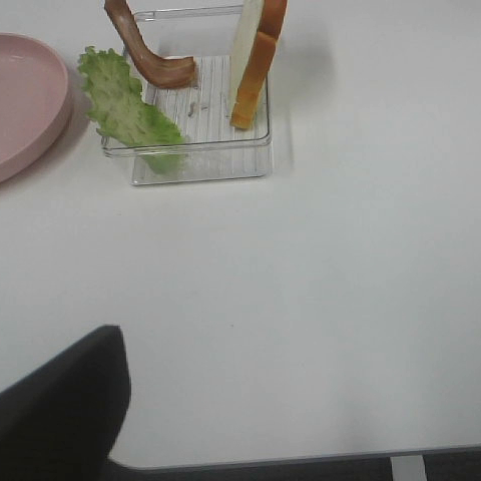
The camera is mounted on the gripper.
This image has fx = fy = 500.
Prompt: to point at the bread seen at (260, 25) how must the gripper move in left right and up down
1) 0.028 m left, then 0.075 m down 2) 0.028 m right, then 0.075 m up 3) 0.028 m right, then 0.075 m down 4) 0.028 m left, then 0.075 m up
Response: 4

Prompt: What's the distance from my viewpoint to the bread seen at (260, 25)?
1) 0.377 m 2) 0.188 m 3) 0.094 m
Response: 1

